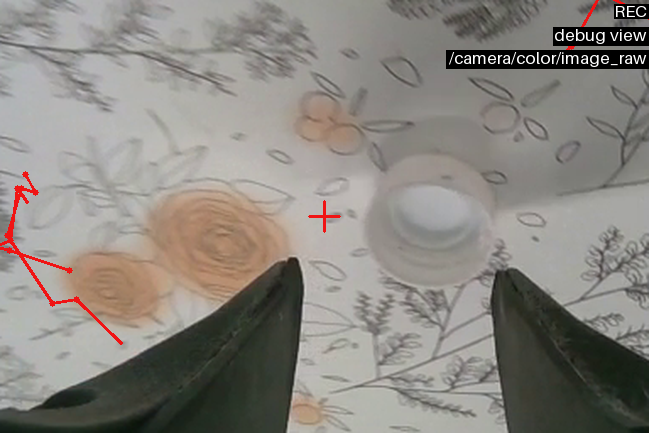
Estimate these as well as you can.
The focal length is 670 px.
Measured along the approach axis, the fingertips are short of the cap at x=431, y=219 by 0.9 inches.
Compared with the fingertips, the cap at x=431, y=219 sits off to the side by 0.3 inches to the right.
